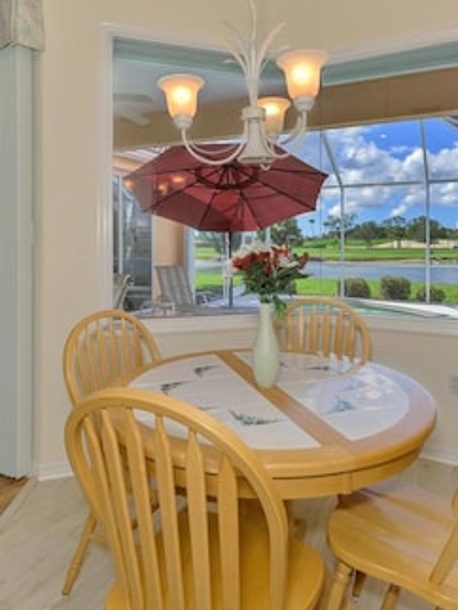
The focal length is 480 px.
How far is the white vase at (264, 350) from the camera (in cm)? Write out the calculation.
Endpoints: (265, 301), (265, 389)
Actual size ~ 30.9 cm
Size in the image = 389 - 301 = 88 px
Distance from the camera = focal length * actual size / size in the image = 480 * 30.9 / 88 = 168.5 cm
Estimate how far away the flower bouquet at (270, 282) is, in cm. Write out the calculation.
Endpoints: (230, 261), (310, 261)
Actual size ~ 28.8 cm
Size in the image = 310 - 230 = 80 px
Distance from the camera = focal length * actual size / size in the image = 480 * 28.8 / 80 = 172.8 cm
